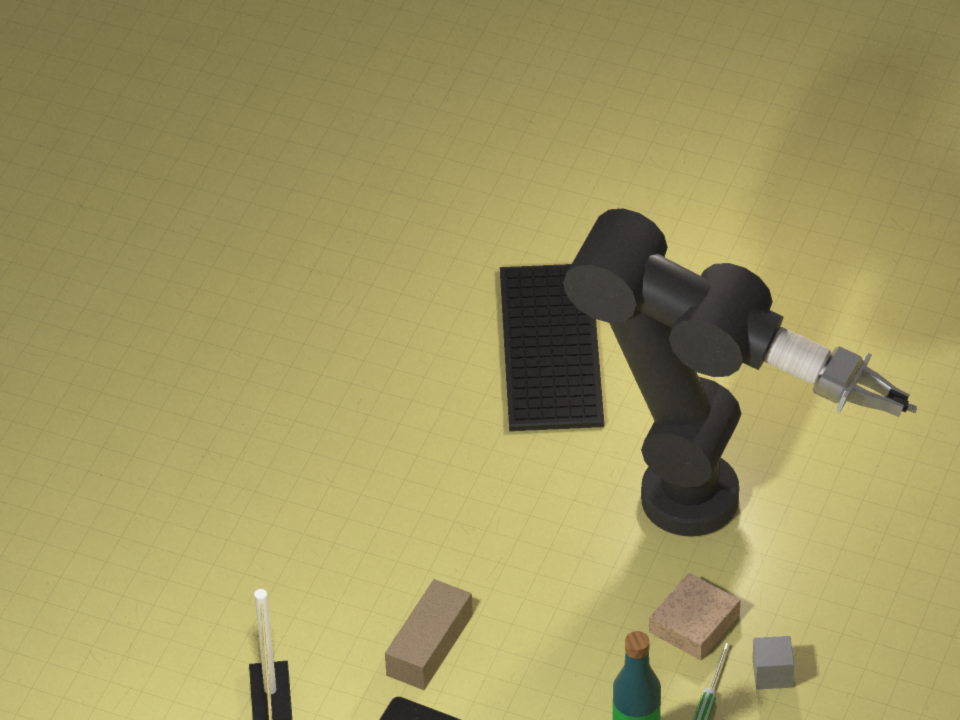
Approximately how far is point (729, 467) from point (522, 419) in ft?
0.980

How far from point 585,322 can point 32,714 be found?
0.979m

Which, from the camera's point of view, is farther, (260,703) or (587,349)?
(587,349)

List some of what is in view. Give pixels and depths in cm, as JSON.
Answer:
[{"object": "keyboard", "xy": [548, 353], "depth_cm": 559.5}]

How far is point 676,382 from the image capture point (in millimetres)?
5231

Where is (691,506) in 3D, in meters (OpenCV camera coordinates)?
(0.281, 0.195, 5.379)

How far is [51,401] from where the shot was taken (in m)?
5.580

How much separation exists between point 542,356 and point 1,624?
0.844 meters

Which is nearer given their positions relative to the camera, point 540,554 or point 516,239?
point 540,554

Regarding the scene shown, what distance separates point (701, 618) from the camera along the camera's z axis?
17.232 feet

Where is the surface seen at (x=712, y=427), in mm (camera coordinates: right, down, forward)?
(304, 88, 5284)

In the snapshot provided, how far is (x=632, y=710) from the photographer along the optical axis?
198.21 inches

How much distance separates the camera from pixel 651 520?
212.64 inches

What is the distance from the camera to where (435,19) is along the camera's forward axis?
608.3 centimetres

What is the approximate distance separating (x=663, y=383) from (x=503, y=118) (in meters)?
0.831

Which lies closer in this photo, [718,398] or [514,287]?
[718,398]

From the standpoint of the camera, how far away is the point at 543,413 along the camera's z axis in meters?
5.521

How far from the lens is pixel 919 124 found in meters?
5.906
